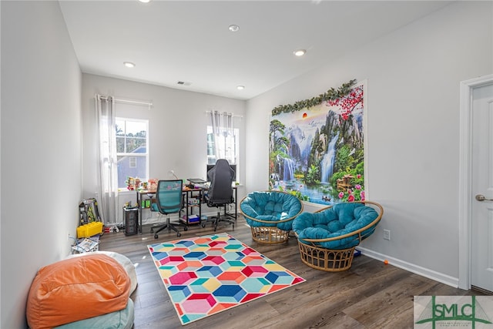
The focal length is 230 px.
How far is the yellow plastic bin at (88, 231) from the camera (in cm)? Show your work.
Edge pixels: (76, 234), (103, 226)
Actual size ≈ 42.8 cm
Size in pixels = √((103 − 76)² + (234 − 226)²) = 28 px
Depth = focal length × actual size ÷ size in pixels = 230 × 42.8 ÷ 28 = 351.6 cm
